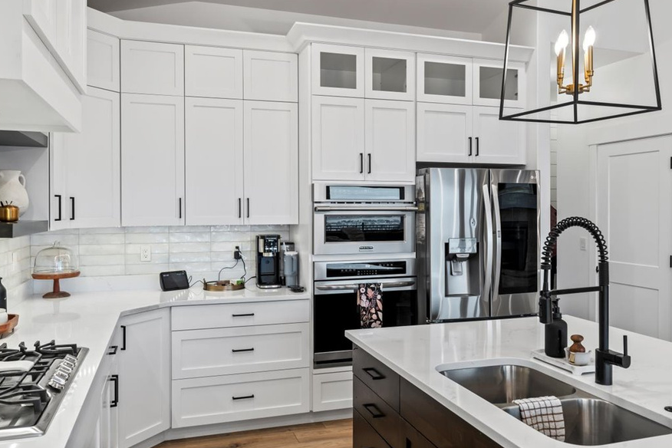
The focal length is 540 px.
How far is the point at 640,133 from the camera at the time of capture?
4.37m

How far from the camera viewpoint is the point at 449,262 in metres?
3.69

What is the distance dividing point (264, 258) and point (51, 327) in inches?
63.1

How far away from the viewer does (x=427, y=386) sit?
5.33 ft

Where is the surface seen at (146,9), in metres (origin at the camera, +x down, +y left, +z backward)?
(-1.56, 1.38, -3.88)

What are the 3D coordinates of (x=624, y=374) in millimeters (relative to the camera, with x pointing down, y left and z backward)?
(484, -926, -1726)

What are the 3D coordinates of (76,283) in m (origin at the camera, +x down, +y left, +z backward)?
(0.40, 1.74, -3.63)

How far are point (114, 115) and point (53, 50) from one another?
218 centimetres

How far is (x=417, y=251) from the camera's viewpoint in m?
3.80

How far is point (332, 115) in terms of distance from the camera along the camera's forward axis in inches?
143

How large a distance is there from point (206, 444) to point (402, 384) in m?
2.01

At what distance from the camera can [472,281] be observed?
3726mm

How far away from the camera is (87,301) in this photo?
3.27m

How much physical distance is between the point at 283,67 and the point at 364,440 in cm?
258

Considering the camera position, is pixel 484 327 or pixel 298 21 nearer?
pixel 484 327

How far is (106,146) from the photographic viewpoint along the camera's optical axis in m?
3.40

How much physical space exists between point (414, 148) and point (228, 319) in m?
1.74

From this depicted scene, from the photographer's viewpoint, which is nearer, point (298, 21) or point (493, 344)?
point (493, 344)

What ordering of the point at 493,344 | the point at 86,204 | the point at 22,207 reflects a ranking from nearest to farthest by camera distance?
the point at 493,344
the point at 22,207
the point at 86,204

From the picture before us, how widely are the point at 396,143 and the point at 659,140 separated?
86.8 inches

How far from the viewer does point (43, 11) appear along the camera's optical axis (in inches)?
48.4

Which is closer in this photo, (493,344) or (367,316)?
(493,344)

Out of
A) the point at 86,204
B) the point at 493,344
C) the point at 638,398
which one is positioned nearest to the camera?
the point at 638,398
